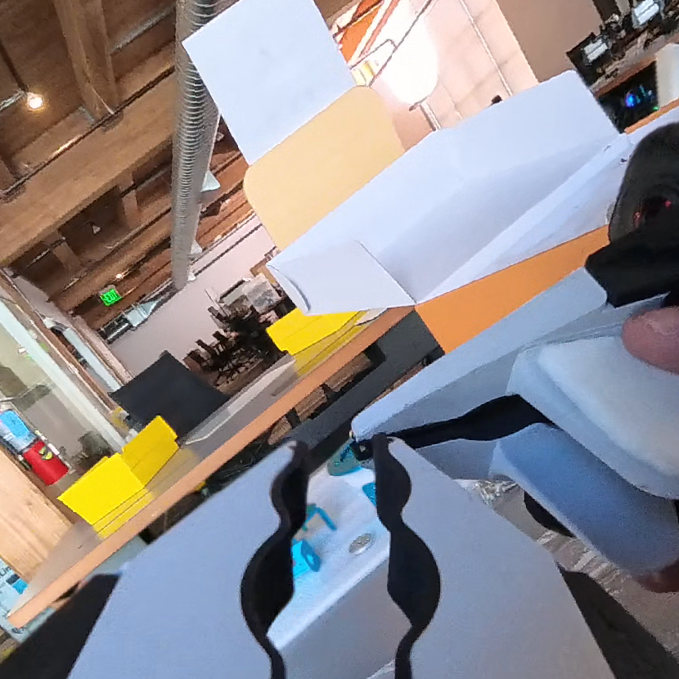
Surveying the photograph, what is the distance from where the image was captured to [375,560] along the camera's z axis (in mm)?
417

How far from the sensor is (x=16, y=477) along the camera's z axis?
95.91 inches

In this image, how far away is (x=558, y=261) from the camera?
0.486m

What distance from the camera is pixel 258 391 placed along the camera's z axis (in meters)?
1.664

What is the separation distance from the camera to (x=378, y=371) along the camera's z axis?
143.0 cm

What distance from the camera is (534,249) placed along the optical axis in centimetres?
65.0
